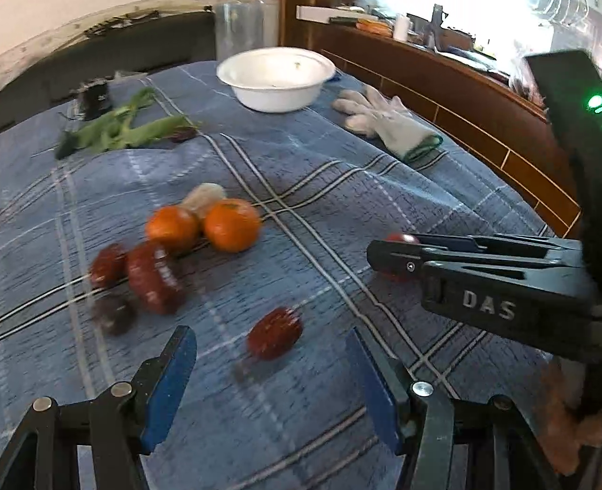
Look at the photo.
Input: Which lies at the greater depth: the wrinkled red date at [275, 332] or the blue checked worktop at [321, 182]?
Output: the blue checked worktop
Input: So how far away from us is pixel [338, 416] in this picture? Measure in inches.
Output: approximately 4.7 in
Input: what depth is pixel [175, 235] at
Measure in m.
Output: approximately 0.161 m
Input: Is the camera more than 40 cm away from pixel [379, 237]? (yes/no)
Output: no
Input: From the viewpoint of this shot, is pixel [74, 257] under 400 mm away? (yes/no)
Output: yes
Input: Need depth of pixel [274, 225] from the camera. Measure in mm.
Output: approximately 202 mm
